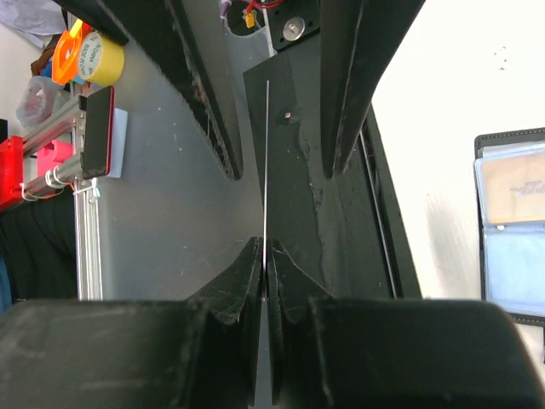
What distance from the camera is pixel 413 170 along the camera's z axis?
1.067 ft

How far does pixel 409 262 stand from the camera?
321 millimetres

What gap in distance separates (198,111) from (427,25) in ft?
1.098

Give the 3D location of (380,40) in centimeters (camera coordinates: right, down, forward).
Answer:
(2.4, -3.5, 7.2)

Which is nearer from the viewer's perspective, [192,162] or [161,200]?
[192,162]

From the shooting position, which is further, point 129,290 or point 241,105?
point 129,290

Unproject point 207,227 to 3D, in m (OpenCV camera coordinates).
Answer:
(-0.089, 0.033, 0.469)

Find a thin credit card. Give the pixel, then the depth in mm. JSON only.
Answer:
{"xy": [266, 153], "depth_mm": 421}

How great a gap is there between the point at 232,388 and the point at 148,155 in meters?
0.541

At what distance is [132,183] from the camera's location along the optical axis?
57.6cm

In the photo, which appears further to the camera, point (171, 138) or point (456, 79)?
point (171, 138)

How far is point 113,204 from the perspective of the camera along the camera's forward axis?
602 mm

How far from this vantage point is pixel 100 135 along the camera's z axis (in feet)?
1.870

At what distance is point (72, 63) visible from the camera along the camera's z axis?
644 mm

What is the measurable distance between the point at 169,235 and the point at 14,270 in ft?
1.877

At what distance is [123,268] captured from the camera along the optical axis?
570mm

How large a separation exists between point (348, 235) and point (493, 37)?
0.224m

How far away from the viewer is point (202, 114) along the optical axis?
0.287 feet
